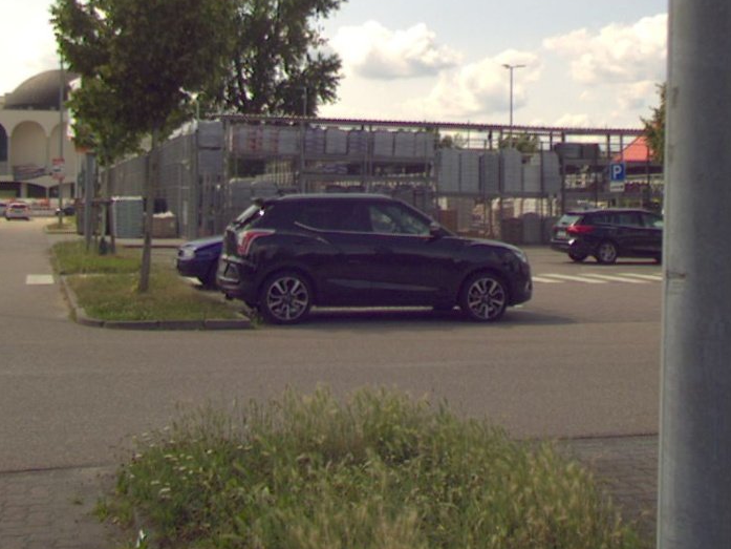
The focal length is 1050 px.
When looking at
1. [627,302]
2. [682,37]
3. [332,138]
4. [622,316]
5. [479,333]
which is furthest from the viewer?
[332,138]

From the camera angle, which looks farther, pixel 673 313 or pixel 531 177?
pixel 531 177

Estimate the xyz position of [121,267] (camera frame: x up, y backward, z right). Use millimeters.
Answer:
(165, -21952, -5093)

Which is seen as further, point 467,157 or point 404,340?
point 467,157

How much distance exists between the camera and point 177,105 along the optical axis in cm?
1537

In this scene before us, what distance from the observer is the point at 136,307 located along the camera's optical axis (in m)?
13.6

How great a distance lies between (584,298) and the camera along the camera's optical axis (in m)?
18.7

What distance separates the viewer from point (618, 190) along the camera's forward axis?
116 feet

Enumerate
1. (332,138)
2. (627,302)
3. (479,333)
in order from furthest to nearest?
1. (332,138)
2. (627,302)
3. (479,333)

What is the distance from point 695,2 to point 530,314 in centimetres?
1306

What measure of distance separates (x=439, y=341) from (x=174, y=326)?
3.00 m

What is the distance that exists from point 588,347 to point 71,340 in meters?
5.53

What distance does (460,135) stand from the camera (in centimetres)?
4253

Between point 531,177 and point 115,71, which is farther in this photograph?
point 531,177

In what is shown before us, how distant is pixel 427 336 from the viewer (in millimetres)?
12308

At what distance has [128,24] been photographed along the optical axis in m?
14.0

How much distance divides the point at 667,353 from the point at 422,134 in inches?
1252

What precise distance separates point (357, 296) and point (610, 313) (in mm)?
4745

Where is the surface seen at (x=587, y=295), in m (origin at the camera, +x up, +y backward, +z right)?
(-0.36, -19.28, 4.06)

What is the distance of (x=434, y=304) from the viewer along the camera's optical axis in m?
13.3

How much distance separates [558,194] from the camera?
42.8 metres

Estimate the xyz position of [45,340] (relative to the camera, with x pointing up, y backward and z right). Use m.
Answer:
(-0.67, -11.36, -3.42)

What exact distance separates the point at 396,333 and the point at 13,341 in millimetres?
4308
